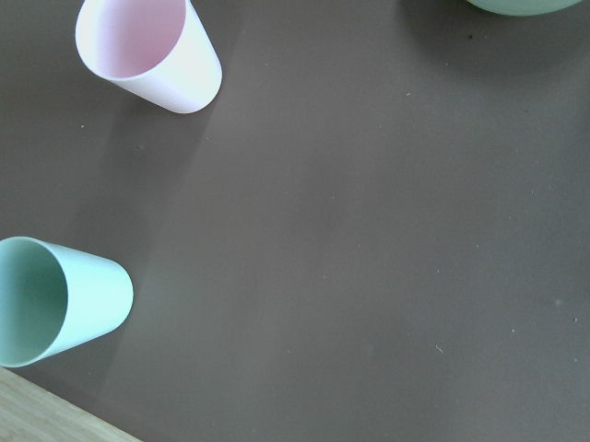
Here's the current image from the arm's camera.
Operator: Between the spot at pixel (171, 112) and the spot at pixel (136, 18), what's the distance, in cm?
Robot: 7.1 centimetres
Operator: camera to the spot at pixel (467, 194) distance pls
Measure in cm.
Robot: 28.4 centimetres
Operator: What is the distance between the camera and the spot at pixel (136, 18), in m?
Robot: 0.294 metres
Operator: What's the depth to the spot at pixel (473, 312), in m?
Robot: 0.274 metres
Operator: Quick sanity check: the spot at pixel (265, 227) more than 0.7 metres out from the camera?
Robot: nope
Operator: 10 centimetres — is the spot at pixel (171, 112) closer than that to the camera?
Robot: nope
